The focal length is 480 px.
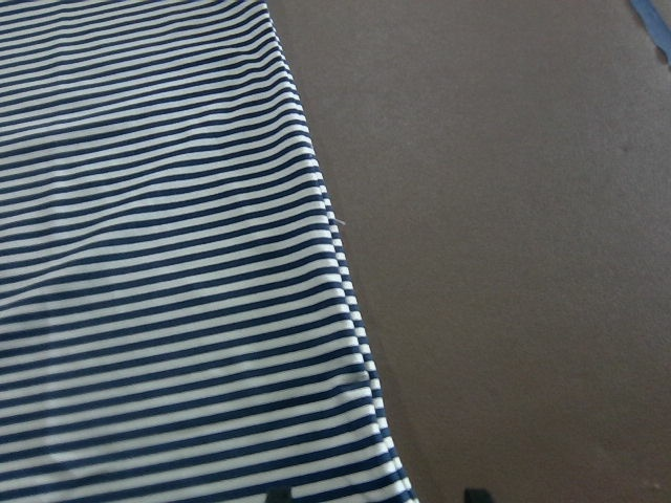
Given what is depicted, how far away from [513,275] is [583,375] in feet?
0.139

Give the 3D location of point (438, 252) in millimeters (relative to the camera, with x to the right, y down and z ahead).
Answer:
(40, 1, 191)

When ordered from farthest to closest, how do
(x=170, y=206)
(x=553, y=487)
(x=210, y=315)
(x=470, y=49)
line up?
(x=470, y=49) > (x=170, y=206) > (x=210, y=315) > (x=553, y=487)

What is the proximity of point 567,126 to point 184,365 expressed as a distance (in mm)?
186

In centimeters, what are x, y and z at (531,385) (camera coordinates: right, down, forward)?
(6.8, 4.7, 17.0)

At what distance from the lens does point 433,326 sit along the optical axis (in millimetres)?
180

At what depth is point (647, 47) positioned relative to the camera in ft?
0.735

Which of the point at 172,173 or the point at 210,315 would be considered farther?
the point at 172,173

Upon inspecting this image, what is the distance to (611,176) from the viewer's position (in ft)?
0.655

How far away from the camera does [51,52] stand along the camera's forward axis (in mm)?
248

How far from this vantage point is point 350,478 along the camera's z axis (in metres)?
0.157

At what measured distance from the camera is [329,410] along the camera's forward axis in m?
0.166

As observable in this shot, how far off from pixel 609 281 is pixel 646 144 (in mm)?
67

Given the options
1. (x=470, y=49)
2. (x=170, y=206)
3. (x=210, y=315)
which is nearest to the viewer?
(x=210, y=315)

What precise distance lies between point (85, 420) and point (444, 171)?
0.551ft

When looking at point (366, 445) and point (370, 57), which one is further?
point (370, 57)

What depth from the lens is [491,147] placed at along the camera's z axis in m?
0.209

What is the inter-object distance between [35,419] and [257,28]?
19.4 cm

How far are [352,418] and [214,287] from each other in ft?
0.237

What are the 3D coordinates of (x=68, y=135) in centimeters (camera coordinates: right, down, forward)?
(-12.5, -5.3, 22.6)

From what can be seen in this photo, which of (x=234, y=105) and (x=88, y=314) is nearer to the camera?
(x=88, y=314)

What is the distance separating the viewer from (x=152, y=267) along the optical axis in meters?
0.194

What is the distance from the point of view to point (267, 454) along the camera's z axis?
0.162m
